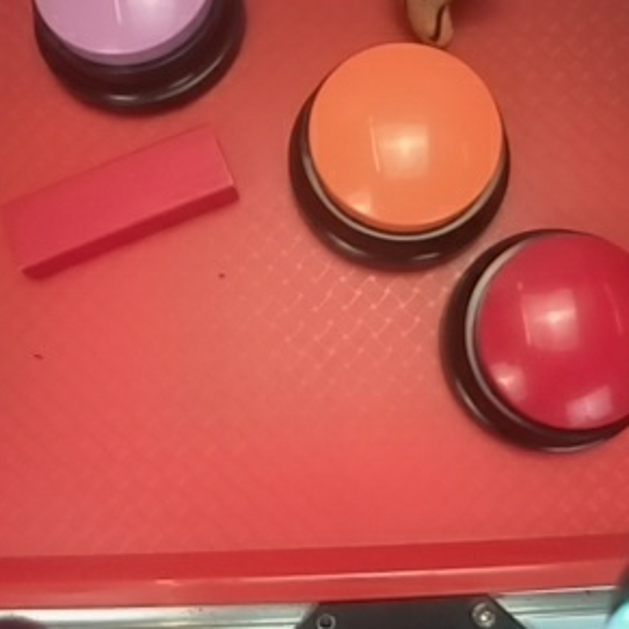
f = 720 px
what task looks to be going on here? not clear, maybe pressing buttons
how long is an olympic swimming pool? 50 metres
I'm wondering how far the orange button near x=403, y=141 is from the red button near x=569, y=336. I'd say 3.8 inches.
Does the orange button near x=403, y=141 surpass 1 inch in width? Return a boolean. True
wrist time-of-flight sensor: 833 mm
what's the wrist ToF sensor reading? It's reading 833 mm.
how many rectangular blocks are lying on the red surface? just one
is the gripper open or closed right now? Can't tell, the gripper's fingers aren't clearly in view.
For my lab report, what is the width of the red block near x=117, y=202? That'd be about 1.3 inches.
